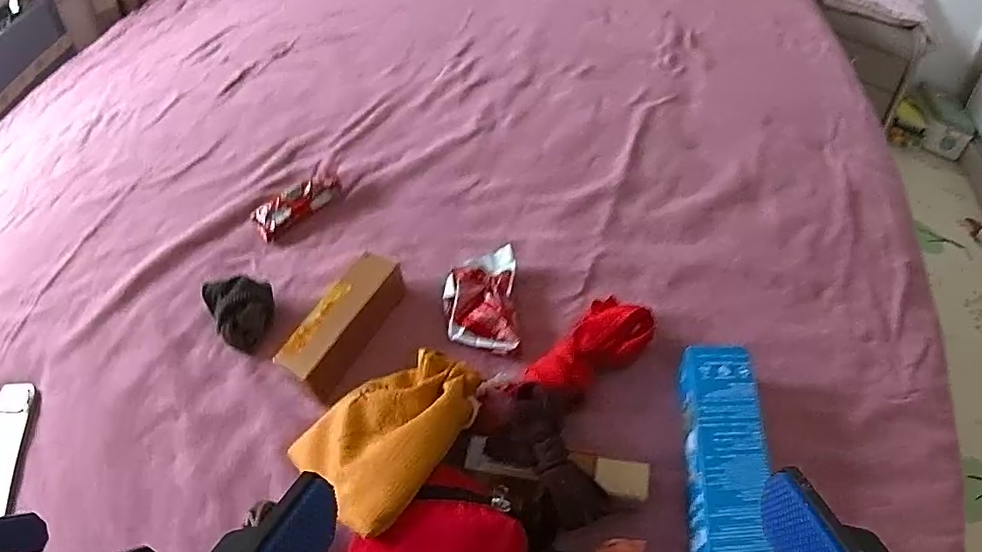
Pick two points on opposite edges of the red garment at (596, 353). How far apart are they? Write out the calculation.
True span ≈ 4.0 cm
Edge pixels: (571, 329), (611, 368)
Span in the image = √((611 - 571)² + (368 - 329)²) = 56 px
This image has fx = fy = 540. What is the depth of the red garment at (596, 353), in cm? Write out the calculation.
Distance from the camera = focal length × true span / span in the image = 540 × 4.0 / 56 = 38.6 cm
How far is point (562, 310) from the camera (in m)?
0.429
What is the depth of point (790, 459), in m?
0.356
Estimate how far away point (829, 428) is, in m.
0.372
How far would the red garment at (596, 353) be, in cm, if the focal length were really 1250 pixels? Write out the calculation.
Distance from the camera = focal length × true span / span in the image = 1250 × 4.0 / 56 = 89.3 cm
